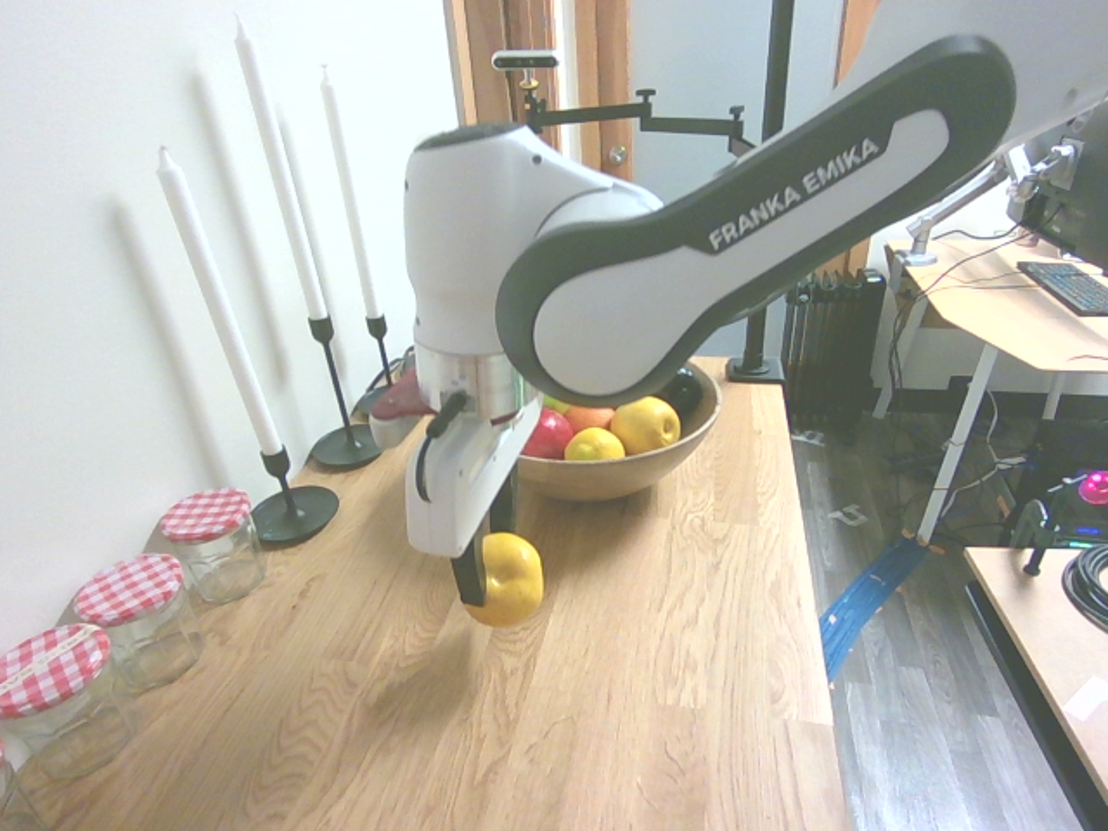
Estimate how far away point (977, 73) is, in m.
0.292
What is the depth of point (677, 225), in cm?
31.5
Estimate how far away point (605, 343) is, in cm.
32.8
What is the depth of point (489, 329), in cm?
43.3
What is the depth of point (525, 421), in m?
0.563
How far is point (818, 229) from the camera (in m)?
0.316
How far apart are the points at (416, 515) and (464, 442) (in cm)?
5.6
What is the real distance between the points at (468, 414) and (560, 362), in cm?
13.7
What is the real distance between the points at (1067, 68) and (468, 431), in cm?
36.2
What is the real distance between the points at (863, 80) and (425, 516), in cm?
33.3
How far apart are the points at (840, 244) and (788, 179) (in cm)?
4.1
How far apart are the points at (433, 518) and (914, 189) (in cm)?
31.7
